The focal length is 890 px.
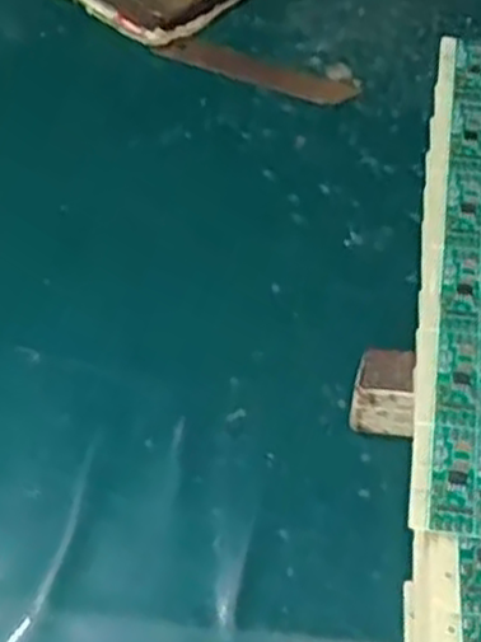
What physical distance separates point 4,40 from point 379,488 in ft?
1.002

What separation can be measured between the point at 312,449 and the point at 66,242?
0.139 m

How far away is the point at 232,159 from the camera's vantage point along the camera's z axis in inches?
15.52

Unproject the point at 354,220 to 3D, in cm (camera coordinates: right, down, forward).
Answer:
(4.6, -4.1, 37.0)

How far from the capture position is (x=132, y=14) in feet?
1.468

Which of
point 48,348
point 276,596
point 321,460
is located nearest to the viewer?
point 276,596

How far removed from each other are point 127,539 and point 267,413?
6.7cm

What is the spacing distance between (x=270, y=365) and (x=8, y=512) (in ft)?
0.350

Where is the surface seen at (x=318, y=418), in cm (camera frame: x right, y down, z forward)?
(2.7, 3.5, 31.1)

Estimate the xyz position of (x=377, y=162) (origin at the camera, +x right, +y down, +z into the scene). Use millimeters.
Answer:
(59, -68, 392)

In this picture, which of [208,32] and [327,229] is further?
[208,32]

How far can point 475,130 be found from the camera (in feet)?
1.039

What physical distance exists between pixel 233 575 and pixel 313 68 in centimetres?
25.6

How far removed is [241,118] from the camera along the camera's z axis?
1.346 ft

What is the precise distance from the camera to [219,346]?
1.088 ft

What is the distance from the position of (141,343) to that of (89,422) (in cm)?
3.9

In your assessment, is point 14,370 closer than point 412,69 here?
Yes

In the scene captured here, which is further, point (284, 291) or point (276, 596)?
point (284, 291)

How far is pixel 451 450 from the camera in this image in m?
0.246

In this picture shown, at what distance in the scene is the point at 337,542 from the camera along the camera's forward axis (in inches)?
11.11

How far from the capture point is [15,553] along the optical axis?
27.9 cm

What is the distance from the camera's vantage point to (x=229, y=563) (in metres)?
0.279

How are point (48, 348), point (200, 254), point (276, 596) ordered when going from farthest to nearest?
point (200, 254) > point (48, 348) > point (276, 596)
